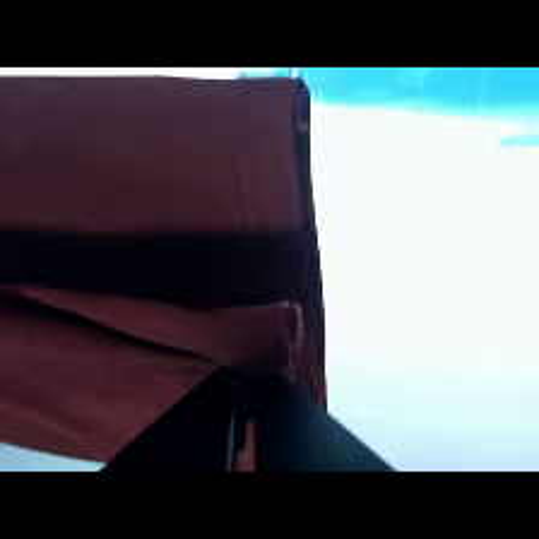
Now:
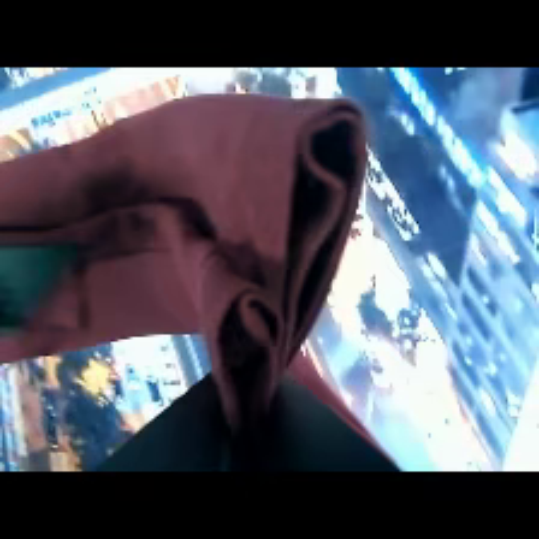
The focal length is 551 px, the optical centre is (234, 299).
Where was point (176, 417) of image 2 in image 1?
on the gripper
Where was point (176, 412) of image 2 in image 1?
on the gripper
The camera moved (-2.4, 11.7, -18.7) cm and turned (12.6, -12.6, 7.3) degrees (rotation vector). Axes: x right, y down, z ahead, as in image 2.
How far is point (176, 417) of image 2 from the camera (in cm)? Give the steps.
Match in image 1: it moves with the camera, so can't triangulate
Depth: about 14.6 cm
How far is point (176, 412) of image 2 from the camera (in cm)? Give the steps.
Match in image 1: it moves with the camera, so can't triangulate
Depth: about 14.9 cm
